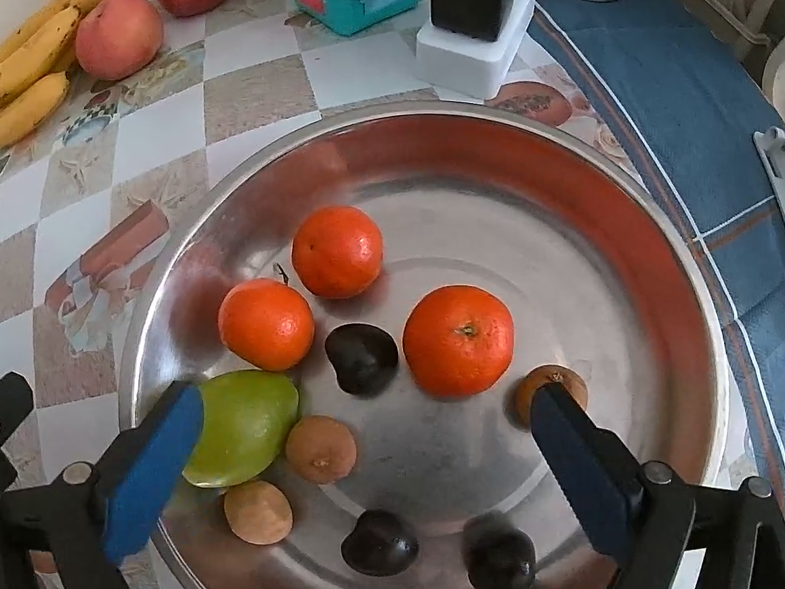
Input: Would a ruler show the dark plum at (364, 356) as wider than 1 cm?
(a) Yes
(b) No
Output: a
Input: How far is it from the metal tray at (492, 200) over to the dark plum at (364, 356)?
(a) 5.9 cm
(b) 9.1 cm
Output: b
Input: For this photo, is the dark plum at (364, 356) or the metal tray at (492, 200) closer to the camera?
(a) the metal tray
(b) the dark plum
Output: b
